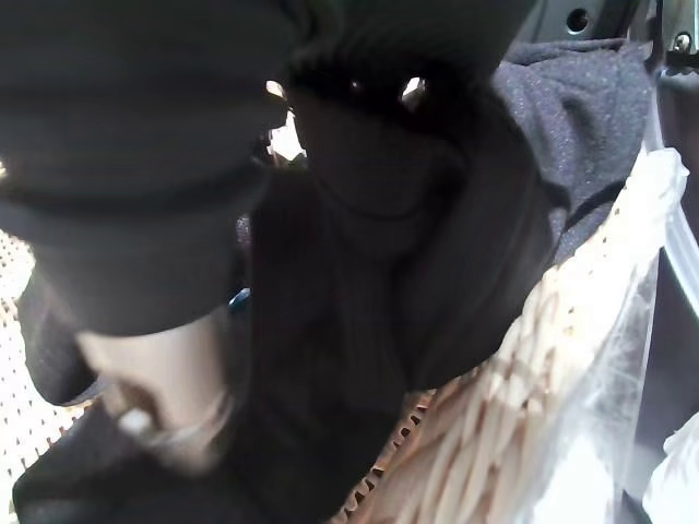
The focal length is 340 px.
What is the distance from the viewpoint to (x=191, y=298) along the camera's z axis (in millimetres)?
79

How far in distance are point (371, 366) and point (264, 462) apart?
4.1cm

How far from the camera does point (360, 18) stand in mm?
67

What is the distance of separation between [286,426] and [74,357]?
91mm

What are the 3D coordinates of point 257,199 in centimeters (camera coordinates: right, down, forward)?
(-1.6, -1.7, 7.3)

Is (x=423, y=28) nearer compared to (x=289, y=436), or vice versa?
(x=423, y=28)

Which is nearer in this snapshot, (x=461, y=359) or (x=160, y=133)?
(x=160, y=133)

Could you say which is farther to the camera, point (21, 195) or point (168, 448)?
point (168, 448)

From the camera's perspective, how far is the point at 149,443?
0.318 ft

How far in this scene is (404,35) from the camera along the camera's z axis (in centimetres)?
7.2

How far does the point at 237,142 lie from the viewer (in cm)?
6.4

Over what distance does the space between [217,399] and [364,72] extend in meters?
0.091

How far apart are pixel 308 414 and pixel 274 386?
0.043ft

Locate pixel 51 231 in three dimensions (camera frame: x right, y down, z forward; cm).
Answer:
(-4.9, -0.8, 6.0)

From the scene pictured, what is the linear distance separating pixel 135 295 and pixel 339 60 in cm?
6.7

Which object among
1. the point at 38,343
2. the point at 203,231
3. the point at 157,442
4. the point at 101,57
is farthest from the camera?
the point at 38,343

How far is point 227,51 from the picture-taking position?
53 mm

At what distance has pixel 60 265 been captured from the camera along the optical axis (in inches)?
2.57

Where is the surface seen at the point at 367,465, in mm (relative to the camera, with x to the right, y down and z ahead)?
(11, 58, 107)

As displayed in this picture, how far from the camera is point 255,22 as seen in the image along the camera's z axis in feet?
0.171

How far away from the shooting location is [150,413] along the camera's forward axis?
0.306 feet

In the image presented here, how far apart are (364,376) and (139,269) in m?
0.067

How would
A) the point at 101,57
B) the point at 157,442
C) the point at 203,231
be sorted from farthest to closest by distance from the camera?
the point at 157,442
the point at 203,231
the point at 101,57
